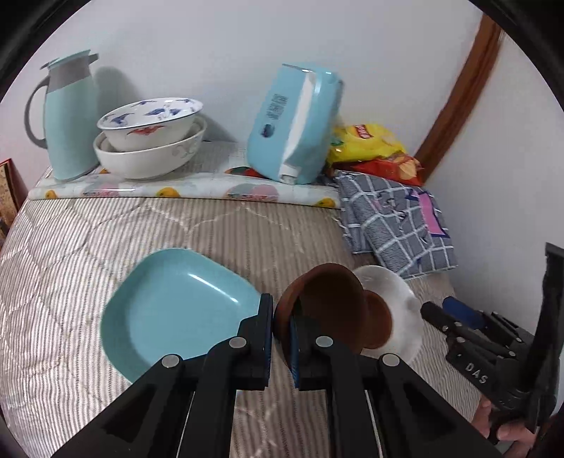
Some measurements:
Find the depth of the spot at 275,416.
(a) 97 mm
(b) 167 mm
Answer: b
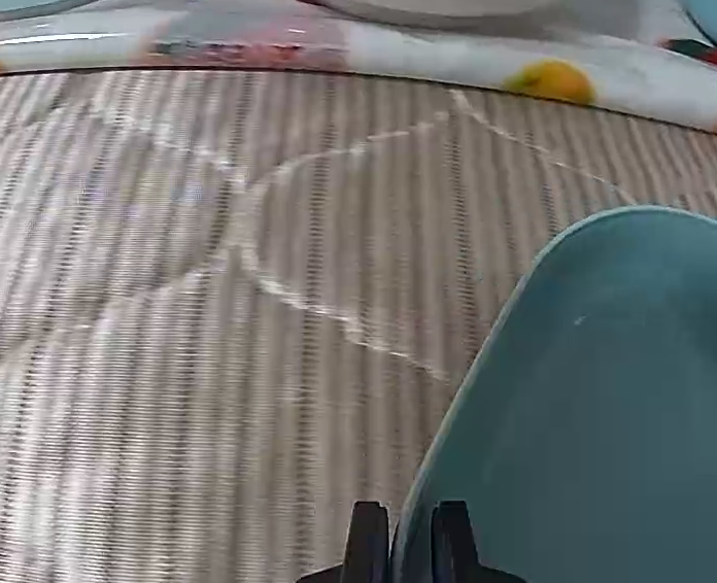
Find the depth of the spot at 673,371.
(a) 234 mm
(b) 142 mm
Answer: b
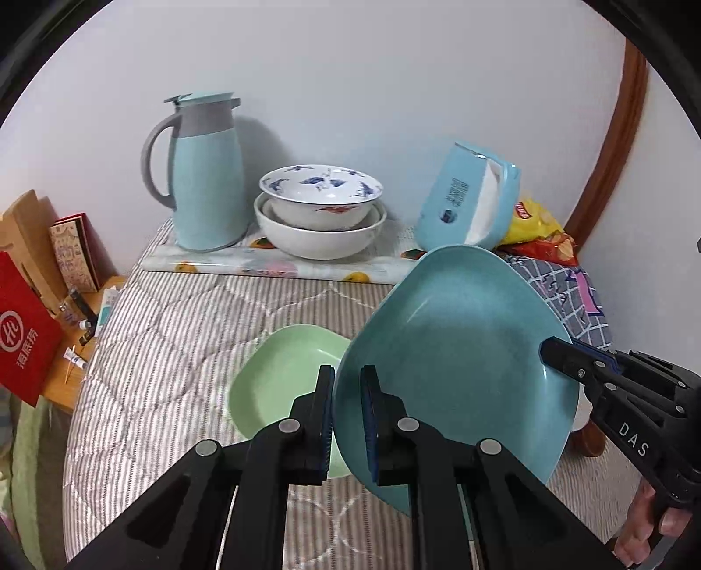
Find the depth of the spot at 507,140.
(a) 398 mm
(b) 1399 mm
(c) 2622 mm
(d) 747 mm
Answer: a
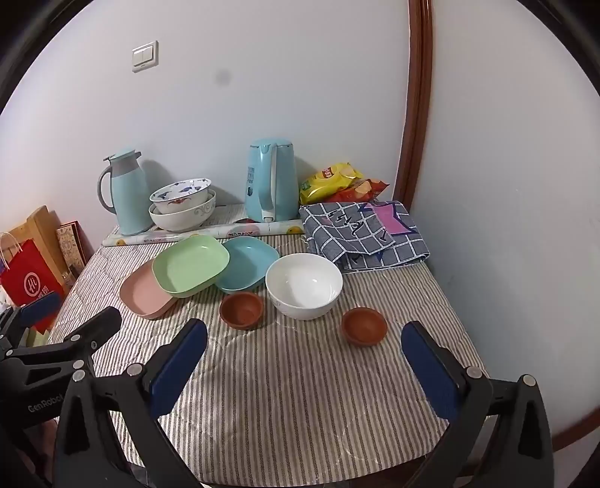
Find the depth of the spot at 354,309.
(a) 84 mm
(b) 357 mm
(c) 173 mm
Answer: b
